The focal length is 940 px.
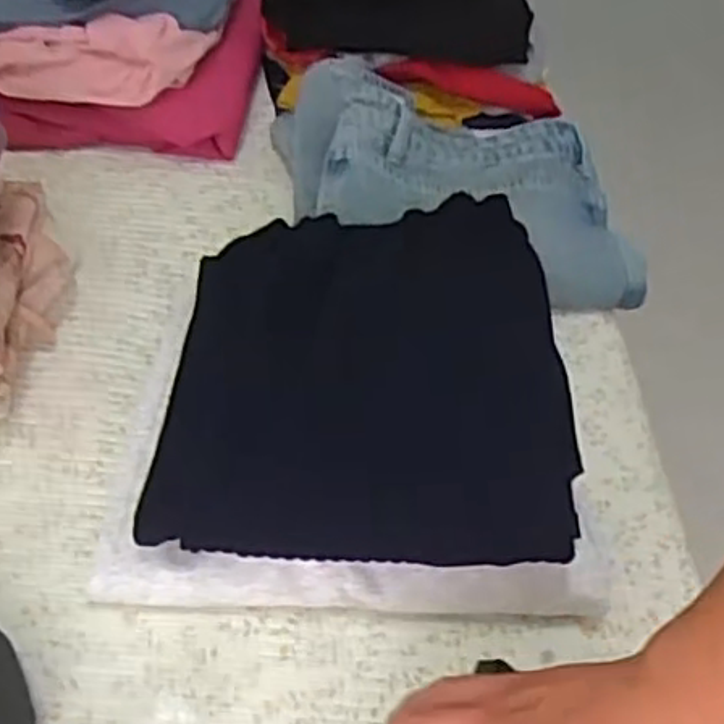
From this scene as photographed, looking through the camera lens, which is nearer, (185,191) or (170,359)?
(170,359)

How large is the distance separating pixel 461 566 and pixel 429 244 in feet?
0.850

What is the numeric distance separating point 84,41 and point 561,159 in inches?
16.72

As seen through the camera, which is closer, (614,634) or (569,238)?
(614,634)

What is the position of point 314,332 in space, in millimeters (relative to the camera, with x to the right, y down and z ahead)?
(-33, -20, 649)

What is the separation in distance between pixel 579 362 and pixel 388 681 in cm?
32.7

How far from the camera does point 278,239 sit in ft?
2.327

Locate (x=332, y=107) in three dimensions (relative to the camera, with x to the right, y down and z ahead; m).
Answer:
(-0.028, -0.226, 0.865)

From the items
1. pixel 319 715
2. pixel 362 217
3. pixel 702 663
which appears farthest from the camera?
pixel 362 217

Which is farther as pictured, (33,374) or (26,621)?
(33,374)

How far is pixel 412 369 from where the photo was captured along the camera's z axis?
0.637 meters

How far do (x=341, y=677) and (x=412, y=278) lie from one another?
0.925 feet

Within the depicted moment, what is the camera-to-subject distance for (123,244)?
2.596ft

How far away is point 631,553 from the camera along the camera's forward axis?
2.096 feet

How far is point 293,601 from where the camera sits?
0.563m

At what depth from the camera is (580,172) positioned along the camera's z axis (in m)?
0.856

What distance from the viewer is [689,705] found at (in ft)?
1.224

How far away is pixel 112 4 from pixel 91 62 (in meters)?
0.053

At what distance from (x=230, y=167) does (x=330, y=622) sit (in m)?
0.483

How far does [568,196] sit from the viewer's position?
81.9 centimetres

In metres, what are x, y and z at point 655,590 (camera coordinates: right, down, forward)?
(0.193, 0.151, 0.619)

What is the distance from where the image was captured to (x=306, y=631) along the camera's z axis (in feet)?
1.864

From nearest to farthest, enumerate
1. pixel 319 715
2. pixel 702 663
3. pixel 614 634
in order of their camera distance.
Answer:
pixel 702 663, pixel 319 715, pixel 614 634
